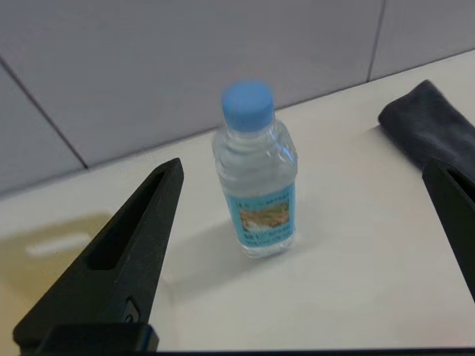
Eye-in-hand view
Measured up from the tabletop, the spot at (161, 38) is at 139 millimeters.
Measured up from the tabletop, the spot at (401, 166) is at 0 millimeters.
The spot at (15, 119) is 93 millimeters above the tabletop.
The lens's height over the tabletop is 300 millimeters.
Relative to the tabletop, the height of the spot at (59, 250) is 96 millimeters.
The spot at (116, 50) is 137 millimeters above the tabletop.
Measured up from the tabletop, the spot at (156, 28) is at 150 millimeters.
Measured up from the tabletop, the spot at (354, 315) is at 0 millimeters.
